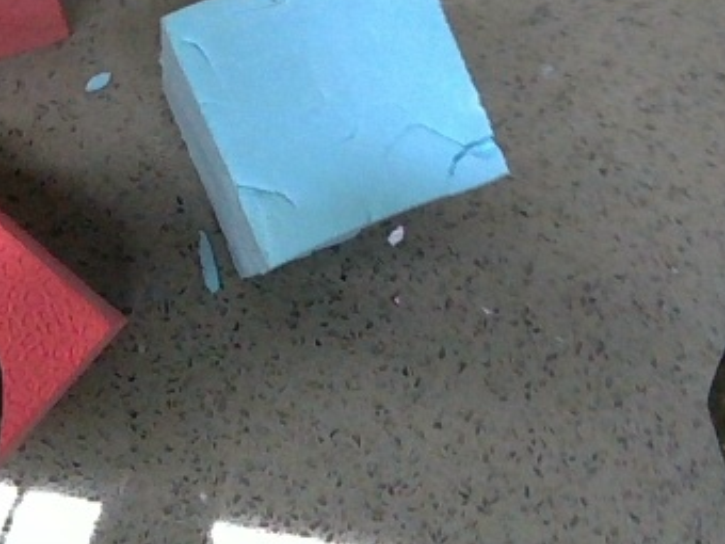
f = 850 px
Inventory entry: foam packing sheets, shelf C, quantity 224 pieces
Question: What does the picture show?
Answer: A chipped light blue block and parts of red blocks rest on a speckled grey-brown surface, with small flakes scattered around.

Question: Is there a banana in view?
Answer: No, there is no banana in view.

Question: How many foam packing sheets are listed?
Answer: The entry lists 224 pieces.

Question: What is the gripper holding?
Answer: Nothing.

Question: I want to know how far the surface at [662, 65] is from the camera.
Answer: roughly 27.4 centimeters

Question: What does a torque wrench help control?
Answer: How tightly a fastener is turned.

